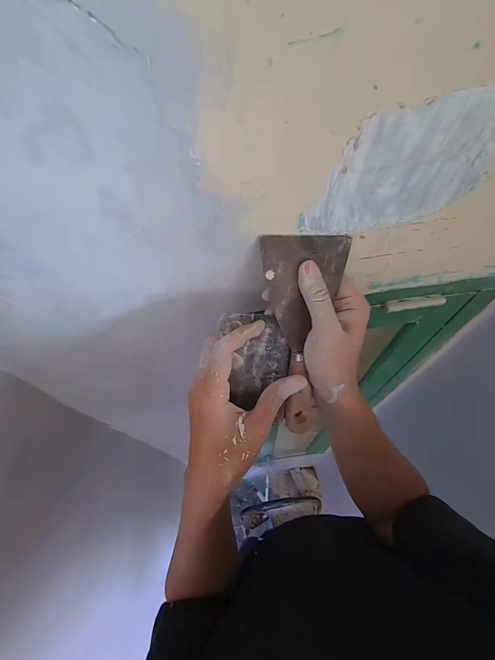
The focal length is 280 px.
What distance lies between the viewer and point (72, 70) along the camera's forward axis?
14.0 cm

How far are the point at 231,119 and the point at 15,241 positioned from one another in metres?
0.18

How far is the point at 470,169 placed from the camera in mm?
222

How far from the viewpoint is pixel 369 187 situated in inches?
8.74

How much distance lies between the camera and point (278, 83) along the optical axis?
0.16 m

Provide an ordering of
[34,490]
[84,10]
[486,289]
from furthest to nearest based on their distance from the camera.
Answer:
[34,490] → [486,289] → [84,10]

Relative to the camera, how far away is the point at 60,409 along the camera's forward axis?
1.572 ft

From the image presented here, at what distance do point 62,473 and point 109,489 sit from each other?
0.11 meters

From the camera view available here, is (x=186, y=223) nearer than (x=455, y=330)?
Yes

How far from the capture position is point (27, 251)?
0.22 metres

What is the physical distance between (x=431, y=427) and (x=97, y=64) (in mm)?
603

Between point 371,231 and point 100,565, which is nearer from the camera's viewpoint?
point 371,231

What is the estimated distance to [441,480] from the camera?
458 mm

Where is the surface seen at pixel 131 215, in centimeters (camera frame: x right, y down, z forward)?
(-8.6, -8.5, 20.8)

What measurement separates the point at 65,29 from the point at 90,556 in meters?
0.68

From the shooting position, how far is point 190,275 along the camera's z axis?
272 mm

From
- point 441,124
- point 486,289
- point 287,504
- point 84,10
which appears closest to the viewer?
point 84,10

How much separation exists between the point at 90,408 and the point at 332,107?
1.883ft

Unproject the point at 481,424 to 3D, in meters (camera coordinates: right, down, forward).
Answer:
(0.340, 0.137, 0.410)

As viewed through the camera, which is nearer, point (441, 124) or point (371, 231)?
point (441, 124)

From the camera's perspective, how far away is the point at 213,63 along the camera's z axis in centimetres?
14.6

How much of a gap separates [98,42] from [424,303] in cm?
40.7

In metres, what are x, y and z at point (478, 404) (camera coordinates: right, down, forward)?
(0.342, 0.110, 0.417)
